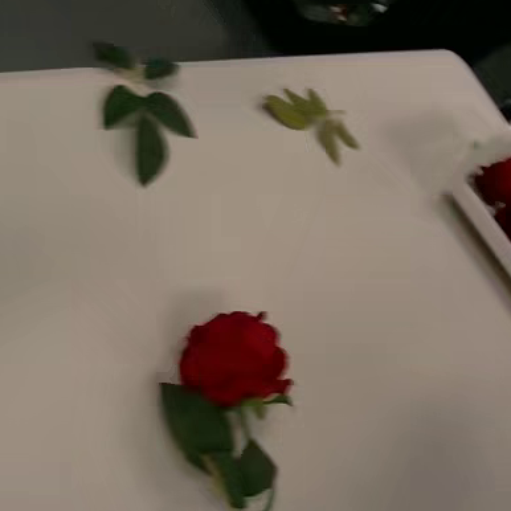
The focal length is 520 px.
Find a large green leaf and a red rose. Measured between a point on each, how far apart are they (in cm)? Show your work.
Large green leaf: pixel (160, 107), depth ≈ 49.5 cm
Red rose: pixel (236, 356), depth ≈ 34.9 cm
Gap across the image ≈ 22.6 cm
Depth gap = 49.5 − 34.9 = 14.6 cm
Total distance = √(gap across the image² + depth gap²) = √(22.6² + 14.6²) = 26.9 cm
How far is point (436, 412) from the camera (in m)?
0.530
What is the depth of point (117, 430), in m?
0.344
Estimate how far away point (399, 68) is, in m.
0.871
